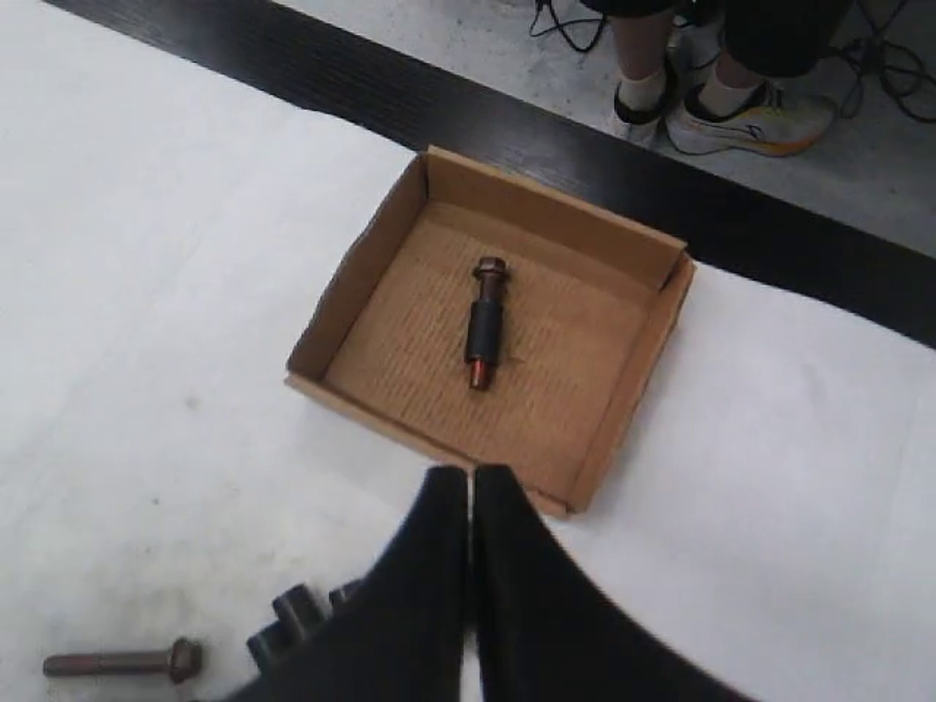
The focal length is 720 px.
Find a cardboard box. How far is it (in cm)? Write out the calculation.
Location: (367, 266)
Opposite edges: (349, 249), (644, 392)
Span in the image = sqrt((644 - 349)**2 + (392 - 249)**2) = 328 px
Physical span ~ 17.3 cm
Depth = focal length * physical span / span in the image = 720 * 17.3 / 328 = 38.0 cm
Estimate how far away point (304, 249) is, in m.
0.444
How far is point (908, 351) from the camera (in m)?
0.403
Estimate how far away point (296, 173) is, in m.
0.465
